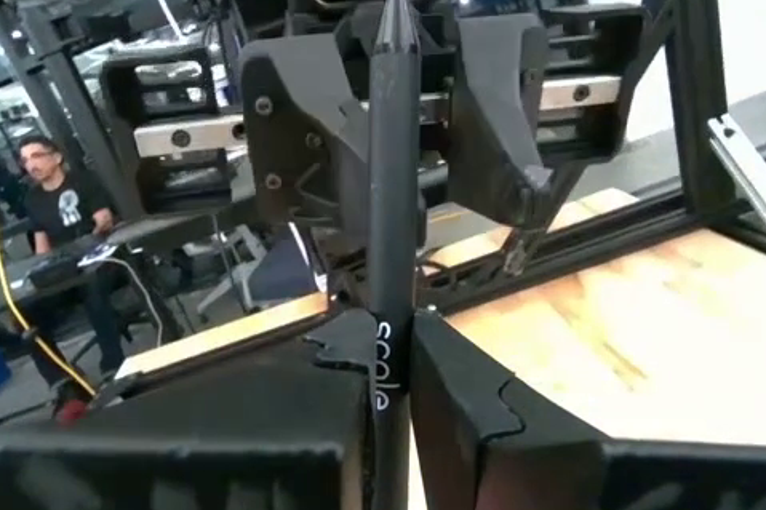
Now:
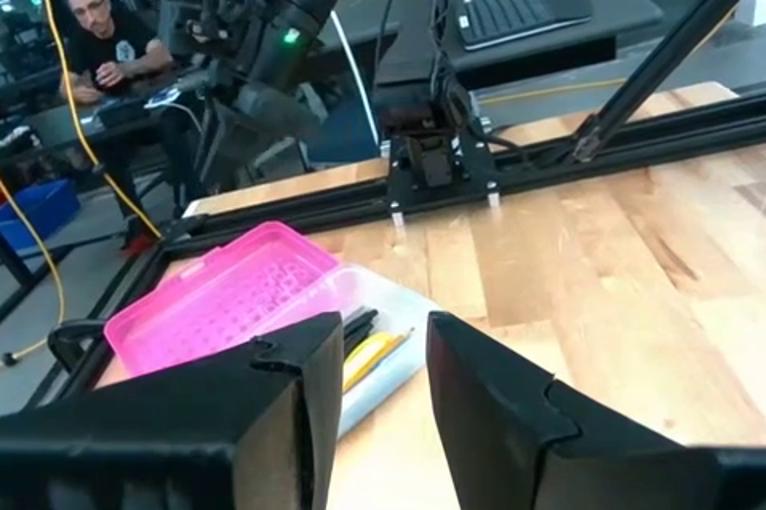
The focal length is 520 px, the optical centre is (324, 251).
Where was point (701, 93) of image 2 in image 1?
[605, 200]
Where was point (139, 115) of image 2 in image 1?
[73, 274]
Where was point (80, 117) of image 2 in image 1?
[10, 281]
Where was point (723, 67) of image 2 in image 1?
[616, 176]
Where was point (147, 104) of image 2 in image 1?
[81, 262]
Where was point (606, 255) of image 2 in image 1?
[557, 366]
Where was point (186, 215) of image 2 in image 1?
[119, 375]
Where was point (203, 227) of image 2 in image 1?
[138, 387]
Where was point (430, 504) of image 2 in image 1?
out of view
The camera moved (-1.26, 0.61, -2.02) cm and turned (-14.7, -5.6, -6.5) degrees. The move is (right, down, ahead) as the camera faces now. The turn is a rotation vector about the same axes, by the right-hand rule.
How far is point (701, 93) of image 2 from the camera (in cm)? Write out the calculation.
In image 1: (605, 200)
Lens distortion: small
Without the rotation = (605, 200) rotated by (14.7, 5.6, 6.5) degrees = (705, 91)
Shift in x = 705 - 701 = 4 px, too small to triangulate
Estimated depth ≈ 61.4 cm
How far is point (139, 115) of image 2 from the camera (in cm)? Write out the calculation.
In image 1: (73, 274)
Lens distortion: small
Without the rotation = (73, 274) rotated by (14.7, 5.6, 6.5) degrees = (134, 115)
Shift in x = 134 - 139 = -5 px, too small to triangulate
Estimated depth ≈ 177.0 cm
